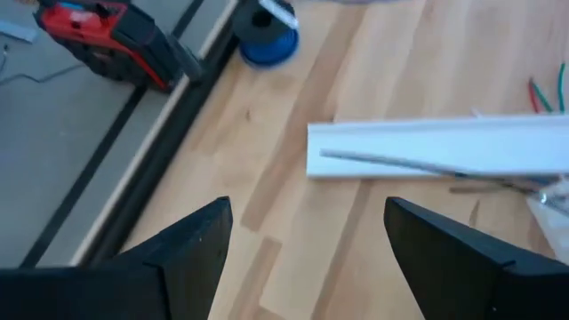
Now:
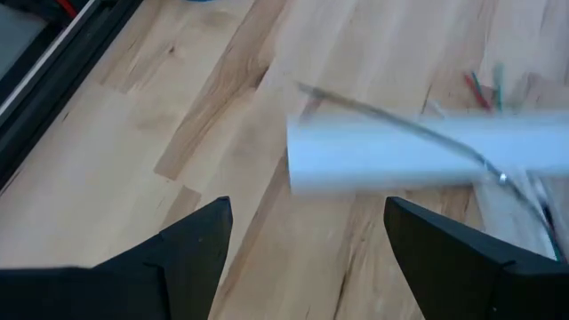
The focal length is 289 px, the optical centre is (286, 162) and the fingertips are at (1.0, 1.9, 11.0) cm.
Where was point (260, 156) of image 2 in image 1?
[332, 205]
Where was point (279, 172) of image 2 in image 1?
[351, 220]
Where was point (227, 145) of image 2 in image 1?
[301, 197]
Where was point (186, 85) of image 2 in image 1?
[261, 145]
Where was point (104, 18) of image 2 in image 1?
[193, 97]
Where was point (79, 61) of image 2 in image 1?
[175, 135]
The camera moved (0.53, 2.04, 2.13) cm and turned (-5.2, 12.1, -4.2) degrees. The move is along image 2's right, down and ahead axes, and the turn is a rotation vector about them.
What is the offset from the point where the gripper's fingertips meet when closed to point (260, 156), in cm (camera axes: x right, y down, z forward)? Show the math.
Same point in image 1: (332, 205)
Lens distortion: small
With the camera's turn undone = (332, 205) rotated by (5.2, -12.1, 4.2) degrees = (268, 179)
Disparity in y = 179 - 156 = 23 px
Pixels from centre = 179 - 162 = 17 px
Depth = (focal length × move down - pixels from centre × move ahead) / disparity = (289 × 2.04 - 17 × 2.13) / 23 = (589.56 - 36.21) / 23 = 553.35 / 23 = 24.1 cm
Right of the camera = (x - centre x) × depth / focal length = (260 - 286) × 24.1 / 289 = -2.2 cm
Down from the camera = (y - centre y) × depth / focal length = (156 - 162) × 24.1 / 289 = -0.5 cm
Offset = (right, down, depth) - fingertips = (-2.2, -0.5, 24.1) - (1.0, 1.9, 11.0) = (-3.2, -2.4, 13.1) cm
Would the fingertips close on that exact spot? no
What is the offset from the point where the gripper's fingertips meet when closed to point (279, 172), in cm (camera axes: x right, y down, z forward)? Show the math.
Same point in image 1: (351, 220)
Lens distortion: small
With the camera's turn undone = (351, 220) rotated by (5.2, -12.1, 4.2) degrees = (285, 194)
Disparity in y = 194 - 172 = 22 px
Pixels from centre = 194 - 162 = 32 px
Depth = (focal length × move down - pixels from centre × move ahead) / disparity = (289 × 2.04 - 32 × 2.13) / 22 = (589.56 - 68.16) / 22 = 521.4 / 22 = 23.7 cm
Right of the camera = (x - centre x) × depth / focal length = (279 - 286) × 23.7 / 289 = -0.6 cm
Down from the camera = (y - centre y) × depth / focal length = (172 - 162) × 23.7 / 289 = 0.8 cm
Offset = (right, down, depth) - fingertips = (-0.6, 0.8, 23.7) - (1.0, 1.9, 11.0) = (-1.6, -1.1, 12.7) cm
Would the fingertips close on that exact spot? no
